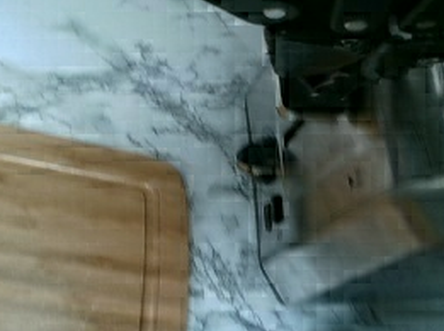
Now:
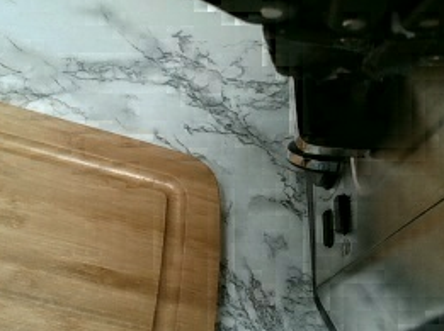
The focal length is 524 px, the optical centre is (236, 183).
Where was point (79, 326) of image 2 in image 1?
[87, 301]
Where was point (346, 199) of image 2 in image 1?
[279, 200]
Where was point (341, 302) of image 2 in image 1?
[277, 273]
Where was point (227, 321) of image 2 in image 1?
[196, 286]
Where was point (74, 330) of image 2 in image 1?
[84, 304]
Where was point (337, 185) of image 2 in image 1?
[273, 184]
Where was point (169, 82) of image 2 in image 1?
[136, 89]
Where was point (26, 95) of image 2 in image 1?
[18, 110]
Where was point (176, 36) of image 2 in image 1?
[138, 46]
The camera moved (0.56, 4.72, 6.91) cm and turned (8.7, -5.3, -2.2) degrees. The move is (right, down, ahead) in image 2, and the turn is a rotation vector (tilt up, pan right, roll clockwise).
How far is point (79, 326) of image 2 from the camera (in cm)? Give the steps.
In image 1: (87, 301)
Lens distortion: small
Corrected for the turn = (87, 301) rotated by (-8.7, 5.3, 2.2) degrees = (127, 379)
Shift in y = 379 − 326 = 53 px
Pixels from centre = 379 − 183 = 196 px
Depth = (focal length × move down − pixels from centre × move ahead) / shift = (524 × 4.72 − 196 × 6.91) / 53 = (2473.28 − 1354.36) / 53 = 1118.92 / 53 = 21.1 cm
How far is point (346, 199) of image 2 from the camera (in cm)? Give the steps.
In image 1: (279, 200)
Lens distortion: small
Corrected for the turn = (279, 200) rotated by (-8.7, 5.3, 2.2) degrees = (327, 284)
Shift in y = 284 − 199 = 85 px
Pixels from centre = 284 − 183 = 101 px
Depth = (focal length × move down − pixels from centre × move ahead) / shift = (524 × 4.72 − 101 × 6.91) / 85 = (2473.28 − 697.91) / 85 = 1775.37 / 85 = 20.9 cm
